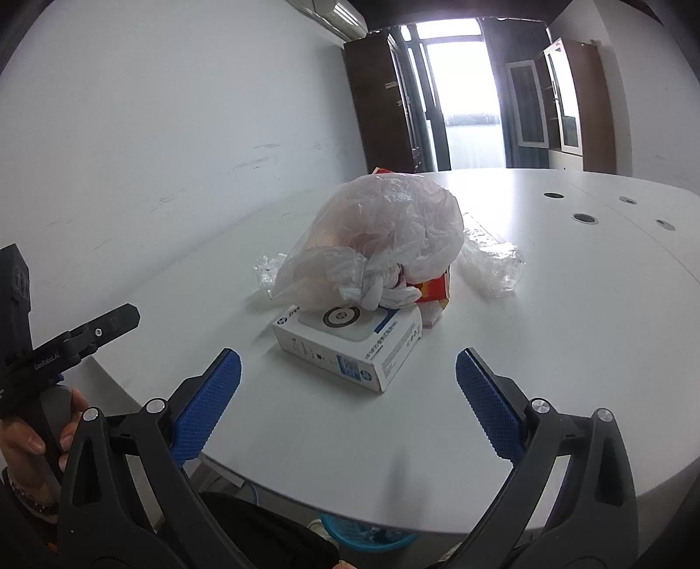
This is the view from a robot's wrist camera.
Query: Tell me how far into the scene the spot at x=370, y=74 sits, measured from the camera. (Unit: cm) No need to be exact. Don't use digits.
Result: one hundred eighty-nine centimetres
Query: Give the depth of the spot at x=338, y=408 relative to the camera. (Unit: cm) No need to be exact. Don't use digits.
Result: nineteen centimetres
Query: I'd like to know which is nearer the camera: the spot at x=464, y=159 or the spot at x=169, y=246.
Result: the spot at x=169, y=246
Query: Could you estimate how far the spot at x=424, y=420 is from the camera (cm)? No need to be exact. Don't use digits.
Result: sixteen centimetres
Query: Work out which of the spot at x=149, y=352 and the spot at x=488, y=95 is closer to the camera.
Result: the spot at x=149, y=352
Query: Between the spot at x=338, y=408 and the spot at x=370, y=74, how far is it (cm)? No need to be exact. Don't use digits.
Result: two hundred fifty-six centimetres
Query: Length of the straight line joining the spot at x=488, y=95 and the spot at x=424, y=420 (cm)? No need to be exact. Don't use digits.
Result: three hundred sixty-two centimetres
